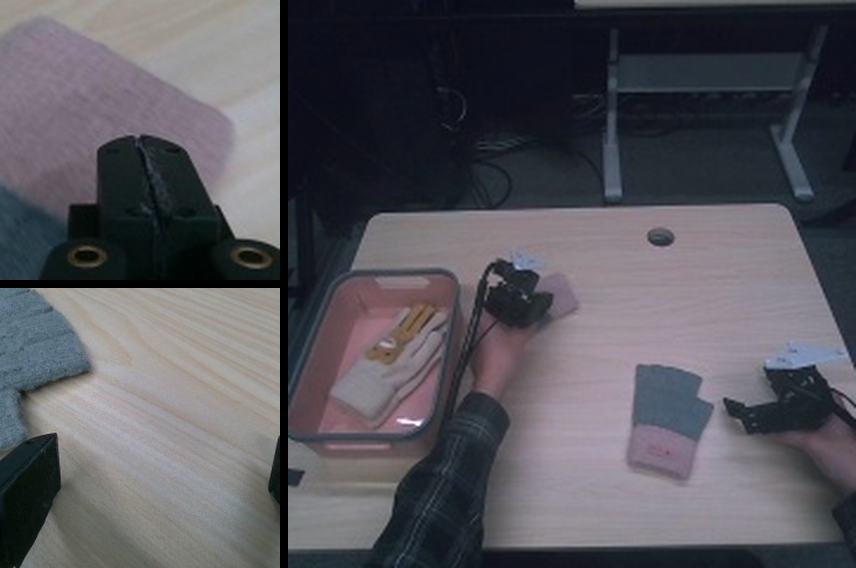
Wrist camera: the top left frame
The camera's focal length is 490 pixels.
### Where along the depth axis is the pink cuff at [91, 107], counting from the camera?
6.4 inches

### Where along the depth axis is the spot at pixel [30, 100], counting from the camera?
6.4 inches

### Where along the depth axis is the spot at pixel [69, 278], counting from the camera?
2.6 inches

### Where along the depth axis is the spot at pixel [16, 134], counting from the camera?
6.1 inches

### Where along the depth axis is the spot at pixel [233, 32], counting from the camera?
7.3 inches

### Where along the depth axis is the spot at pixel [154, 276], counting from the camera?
3.1 inches

